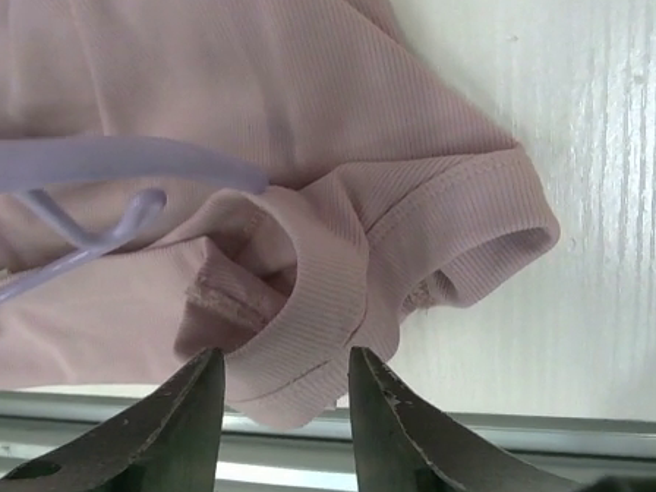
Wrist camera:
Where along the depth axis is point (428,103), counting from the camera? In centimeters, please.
18.0
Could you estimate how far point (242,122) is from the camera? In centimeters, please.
19.3
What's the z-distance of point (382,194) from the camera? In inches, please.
7.2
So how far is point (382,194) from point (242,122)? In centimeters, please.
5.3
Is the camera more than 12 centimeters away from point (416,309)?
Yes.
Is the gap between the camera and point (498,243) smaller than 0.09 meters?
No.
